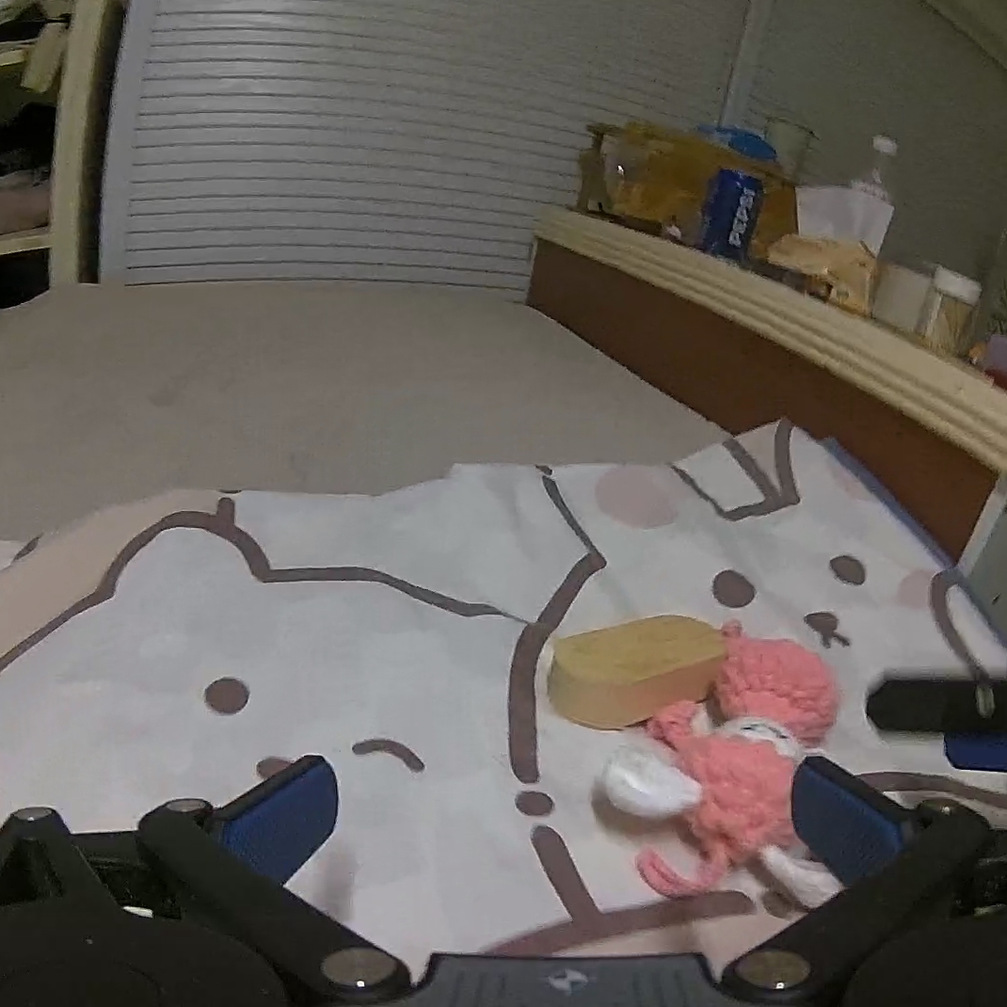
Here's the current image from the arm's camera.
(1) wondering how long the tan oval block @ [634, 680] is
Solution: At its longest, the tan oval block @ [634, 680] measures roughly 8.5 cm.
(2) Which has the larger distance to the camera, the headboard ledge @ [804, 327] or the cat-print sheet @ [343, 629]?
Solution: Between the headboard ledge @ [804, 327] and the cat-print sheet @ [343, 629], the more distant from the lens is the headboard ledge.
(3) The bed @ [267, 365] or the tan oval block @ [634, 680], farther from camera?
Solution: Of the bed @ [267, 365] and the tan oval block @ [634, 680], the one sitting further away is the bed.
